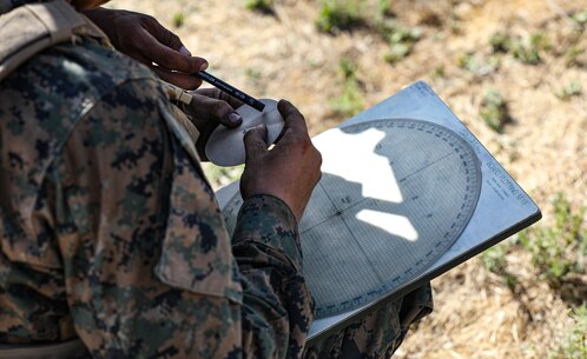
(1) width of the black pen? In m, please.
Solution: 0.01 metres
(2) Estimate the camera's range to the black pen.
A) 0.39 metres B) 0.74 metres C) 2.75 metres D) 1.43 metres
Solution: D
